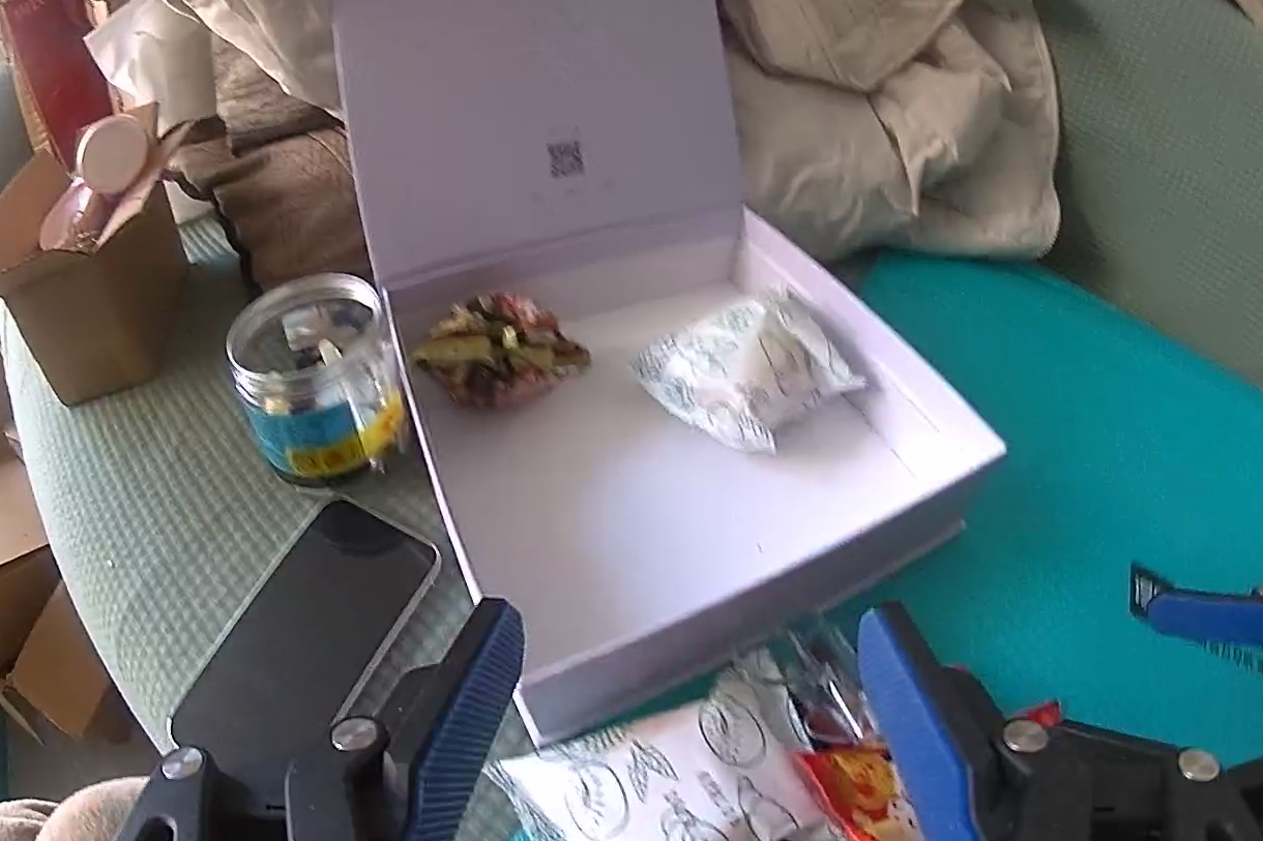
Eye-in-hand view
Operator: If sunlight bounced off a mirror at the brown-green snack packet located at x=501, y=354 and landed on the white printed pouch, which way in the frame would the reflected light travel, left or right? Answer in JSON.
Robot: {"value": "right"}
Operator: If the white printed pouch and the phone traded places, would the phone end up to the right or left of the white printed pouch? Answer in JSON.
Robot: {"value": "right"}
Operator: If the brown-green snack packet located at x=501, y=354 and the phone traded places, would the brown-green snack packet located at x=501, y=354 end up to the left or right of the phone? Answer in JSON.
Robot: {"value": "left"}
